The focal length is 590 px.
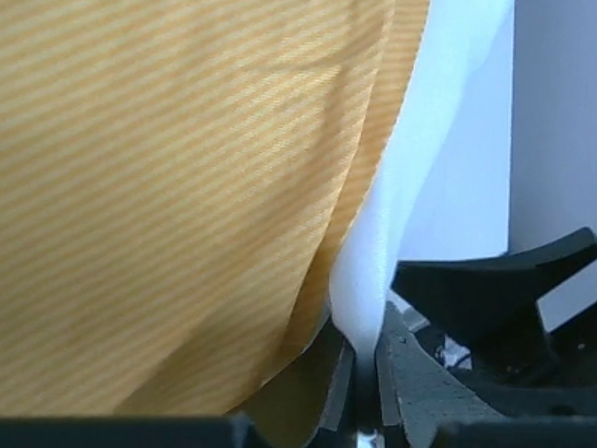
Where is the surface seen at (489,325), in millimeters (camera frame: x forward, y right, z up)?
(303, 100, -54)

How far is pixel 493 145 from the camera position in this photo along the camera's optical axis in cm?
69.7

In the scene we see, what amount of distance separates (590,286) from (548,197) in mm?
128

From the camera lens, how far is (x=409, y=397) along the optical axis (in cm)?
8.3

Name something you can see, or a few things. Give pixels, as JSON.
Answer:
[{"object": "pillowcase", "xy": [115, 128]}]

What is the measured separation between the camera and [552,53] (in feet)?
2.267

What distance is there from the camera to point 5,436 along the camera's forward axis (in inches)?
1.37

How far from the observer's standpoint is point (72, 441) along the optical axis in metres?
0.034

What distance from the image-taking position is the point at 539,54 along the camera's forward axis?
0.704m

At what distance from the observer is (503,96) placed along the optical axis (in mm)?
693

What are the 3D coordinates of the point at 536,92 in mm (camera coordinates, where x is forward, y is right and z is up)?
(721, 297, 166)

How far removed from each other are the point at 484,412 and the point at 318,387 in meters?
0.025

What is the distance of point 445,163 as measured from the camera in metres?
0.629
